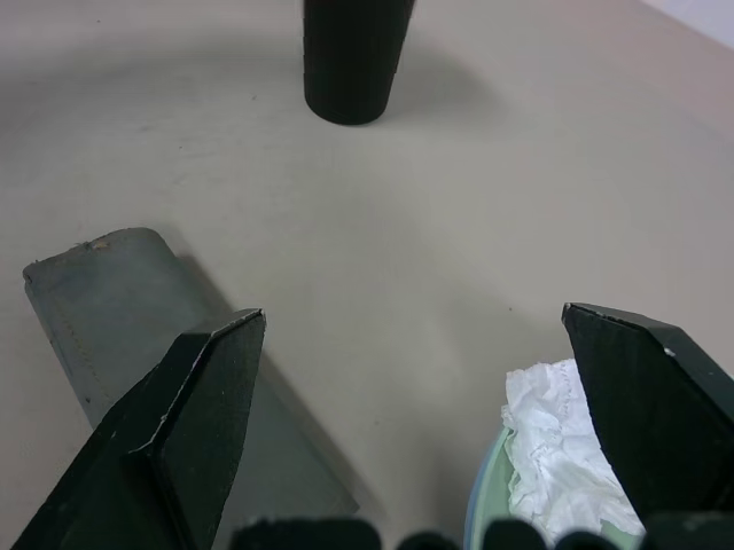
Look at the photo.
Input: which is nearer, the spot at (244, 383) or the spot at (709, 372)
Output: the spot at (709, 372)
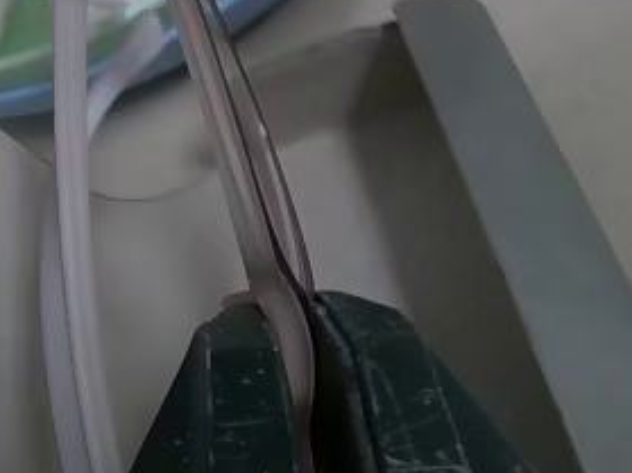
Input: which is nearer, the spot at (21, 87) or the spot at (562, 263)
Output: the spot at (562, 263)
